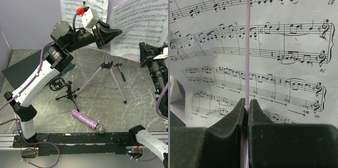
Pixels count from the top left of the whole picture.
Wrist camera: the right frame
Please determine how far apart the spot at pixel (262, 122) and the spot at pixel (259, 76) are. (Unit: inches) 3.6in.
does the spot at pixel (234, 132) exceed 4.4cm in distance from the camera Yes.
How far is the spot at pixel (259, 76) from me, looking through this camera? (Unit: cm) 17.3cm.
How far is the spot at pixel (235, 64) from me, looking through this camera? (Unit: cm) 17.5cm.
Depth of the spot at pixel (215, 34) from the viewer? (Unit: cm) 16.2cm.
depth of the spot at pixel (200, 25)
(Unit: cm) 15.7cm.
